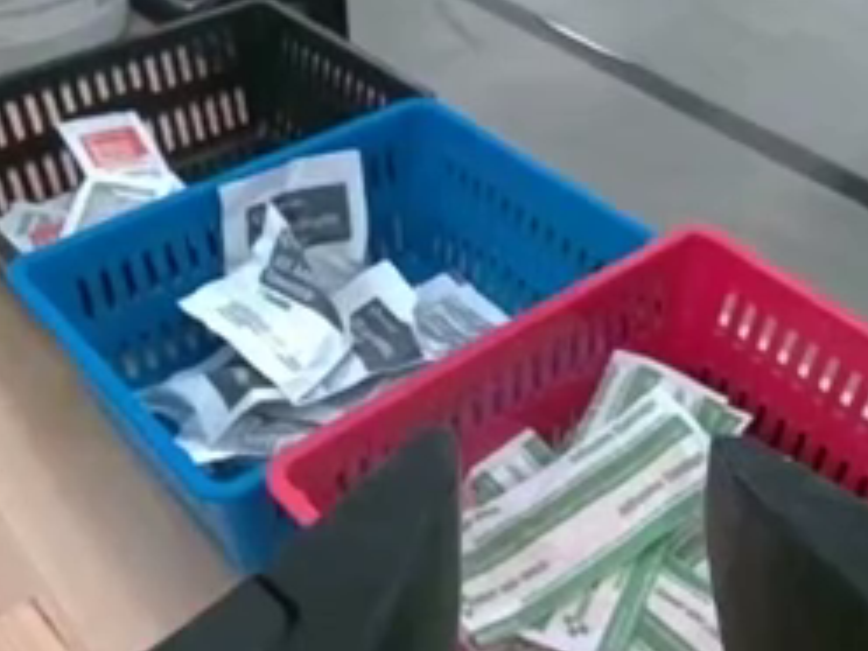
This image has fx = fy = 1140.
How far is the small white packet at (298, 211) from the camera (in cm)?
38.3
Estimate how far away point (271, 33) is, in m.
0.458
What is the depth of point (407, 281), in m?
0.396
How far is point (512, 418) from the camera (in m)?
0.306
